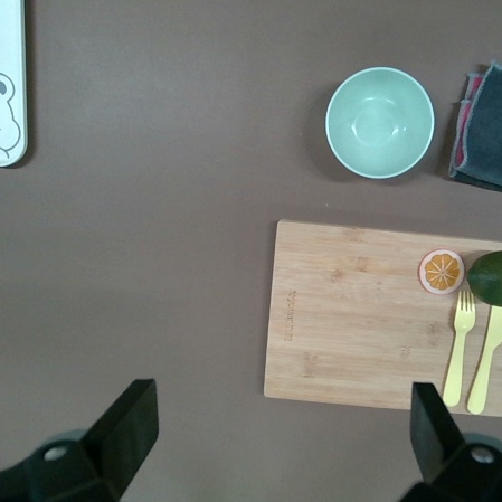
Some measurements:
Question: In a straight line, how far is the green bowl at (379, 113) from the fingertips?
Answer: roughly 41.0 cm

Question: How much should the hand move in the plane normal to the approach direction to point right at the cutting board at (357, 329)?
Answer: right by 6.6 cm, down by 10.6 cm

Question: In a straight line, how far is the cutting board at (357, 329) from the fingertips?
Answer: roughly 40.4 cm

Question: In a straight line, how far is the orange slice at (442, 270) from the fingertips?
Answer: roughly 41.1 cm

